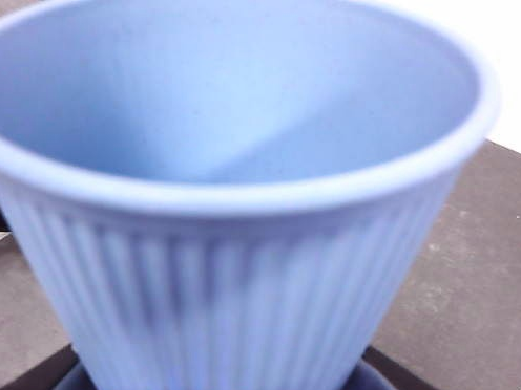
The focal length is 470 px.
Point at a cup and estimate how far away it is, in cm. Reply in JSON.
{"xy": [222, 175], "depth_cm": 11.6}
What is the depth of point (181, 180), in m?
0.116
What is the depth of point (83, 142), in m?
0.096
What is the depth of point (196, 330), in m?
0.061
